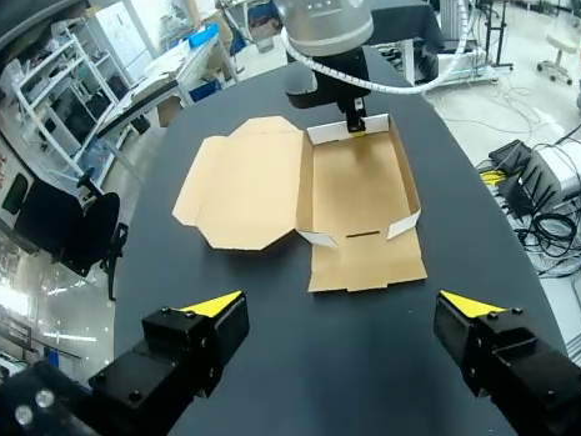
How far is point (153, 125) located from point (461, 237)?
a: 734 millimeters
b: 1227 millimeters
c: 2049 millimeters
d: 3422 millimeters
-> d
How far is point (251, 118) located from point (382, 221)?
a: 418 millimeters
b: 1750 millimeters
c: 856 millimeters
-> a
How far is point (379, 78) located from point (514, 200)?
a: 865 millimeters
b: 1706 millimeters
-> a
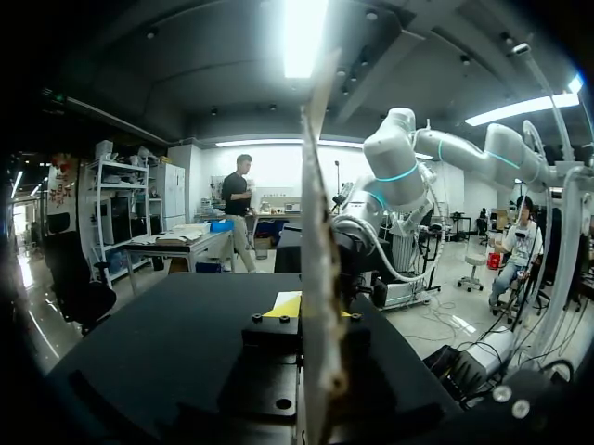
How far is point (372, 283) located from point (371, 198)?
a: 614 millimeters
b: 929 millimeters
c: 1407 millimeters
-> c
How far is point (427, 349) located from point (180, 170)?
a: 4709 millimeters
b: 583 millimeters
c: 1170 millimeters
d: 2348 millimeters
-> a
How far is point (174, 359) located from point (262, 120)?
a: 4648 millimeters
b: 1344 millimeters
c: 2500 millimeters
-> a
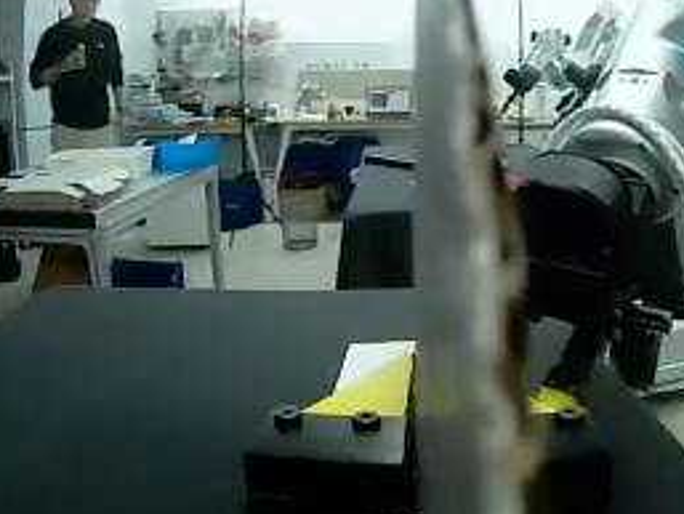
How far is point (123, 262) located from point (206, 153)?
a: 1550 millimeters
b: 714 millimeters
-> b
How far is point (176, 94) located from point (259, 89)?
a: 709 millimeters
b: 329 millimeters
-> a
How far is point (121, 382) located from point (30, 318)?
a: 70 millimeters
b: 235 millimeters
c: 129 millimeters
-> b
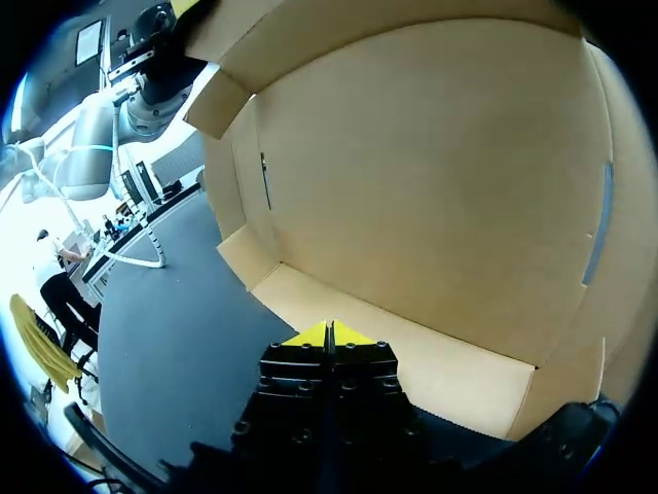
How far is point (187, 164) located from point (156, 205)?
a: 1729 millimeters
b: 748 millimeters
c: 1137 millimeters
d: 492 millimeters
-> a
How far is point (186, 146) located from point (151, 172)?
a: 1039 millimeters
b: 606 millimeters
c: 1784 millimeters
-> b
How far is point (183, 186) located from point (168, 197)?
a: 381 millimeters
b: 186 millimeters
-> b
